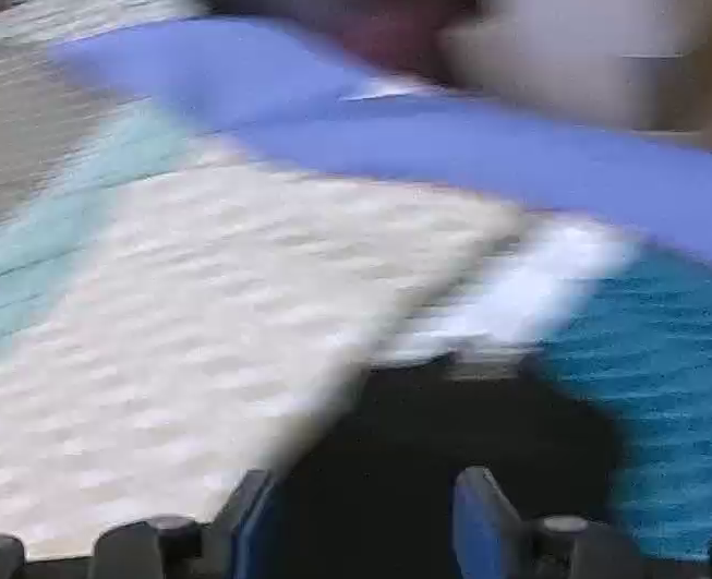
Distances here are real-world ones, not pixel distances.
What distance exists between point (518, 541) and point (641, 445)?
0.182m

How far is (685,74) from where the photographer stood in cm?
42.9

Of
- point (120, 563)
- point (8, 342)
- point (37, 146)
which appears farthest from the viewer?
point (37, 146)

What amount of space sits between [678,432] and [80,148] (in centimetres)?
46.8

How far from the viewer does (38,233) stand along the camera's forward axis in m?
0.540

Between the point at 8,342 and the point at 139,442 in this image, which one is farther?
the point at 8,342

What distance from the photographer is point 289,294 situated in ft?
1.287

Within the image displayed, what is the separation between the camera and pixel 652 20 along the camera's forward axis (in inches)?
16.18

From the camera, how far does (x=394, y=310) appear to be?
1.167 ft

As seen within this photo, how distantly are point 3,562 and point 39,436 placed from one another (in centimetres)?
35.5

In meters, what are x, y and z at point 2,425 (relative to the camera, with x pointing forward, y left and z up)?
(0.432, 0.203, -0.078)

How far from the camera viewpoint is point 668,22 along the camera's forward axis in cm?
40.8

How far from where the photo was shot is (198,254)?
453 millimetres

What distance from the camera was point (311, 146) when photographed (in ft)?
1.597

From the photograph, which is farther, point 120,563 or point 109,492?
point 109,492

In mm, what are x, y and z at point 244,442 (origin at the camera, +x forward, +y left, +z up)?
(335, 47, -64)

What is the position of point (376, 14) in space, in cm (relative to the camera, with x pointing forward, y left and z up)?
(56.6, -1.5, 19.9)

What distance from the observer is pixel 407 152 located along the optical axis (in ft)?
1.460

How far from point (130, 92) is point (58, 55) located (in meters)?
0.090

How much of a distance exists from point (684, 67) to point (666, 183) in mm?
122

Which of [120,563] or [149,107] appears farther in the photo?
[149,107]

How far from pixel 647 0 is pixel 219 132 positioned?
0.950 ft

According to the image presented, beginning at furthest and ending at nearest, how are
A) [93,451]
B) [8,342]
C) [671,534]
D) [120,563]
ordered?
[8,342]
[93,451]
[671,534]
[120,563]
